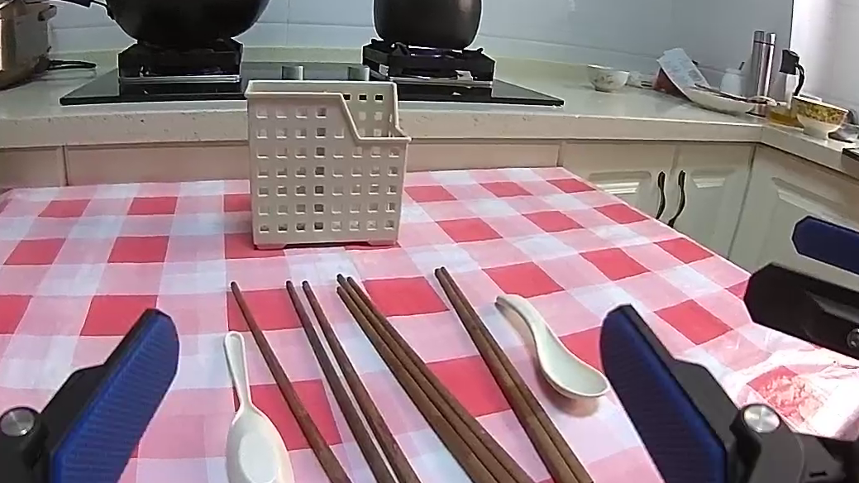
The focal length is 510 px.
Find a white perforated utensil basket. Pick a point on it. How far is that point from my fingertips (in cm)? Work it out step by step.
Where the fingertips would meet: at (389, 303), depth ~ 13.1 cm
White perforated utensil basket: at (322, 164), depth ~ 45.0 cm
Ahead = object depth - fingertip depth = 45.0 - 13.1 = 31.9 cm
Right of the fingertips ~ -5.9 cm
Down from the fingertips ~ -4.0 cm
Total distance = sqrt(ahead**2 + right**2 + down**2) = sqrt(31.9**2 + (-5.9)**2 + (-4.0)**2) = 32.7 cm
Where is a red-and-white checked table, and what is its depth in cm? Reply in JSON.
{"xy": [76, 279], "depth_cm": 37.0}
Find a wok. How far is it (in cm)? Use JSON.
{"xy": [184, 11], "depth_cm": 73.3}
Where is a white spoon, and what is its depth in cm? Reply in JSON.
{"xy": [257, 443], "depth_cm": 21.9}
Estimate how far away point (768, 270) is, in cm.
11.6
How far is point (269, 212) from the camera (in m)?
0.453
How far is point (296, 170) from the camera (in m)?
0.448
